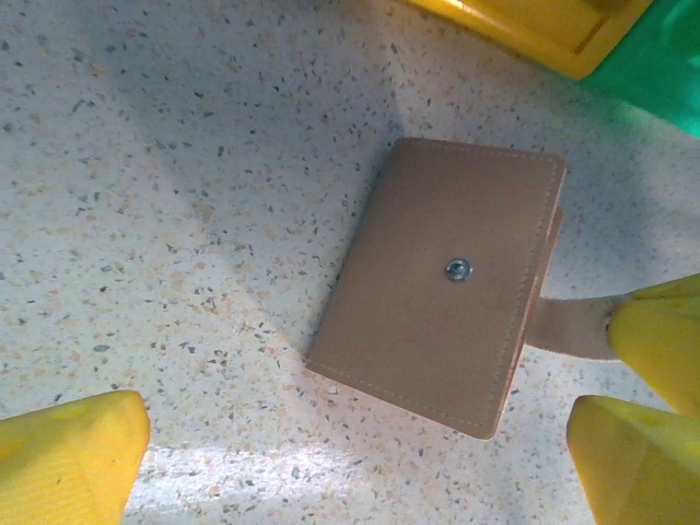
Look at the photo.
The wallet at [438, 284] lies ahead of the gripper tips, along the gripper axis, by 7.1cm.
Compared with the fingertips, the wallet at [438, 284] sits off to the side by 3.0cm to the right.
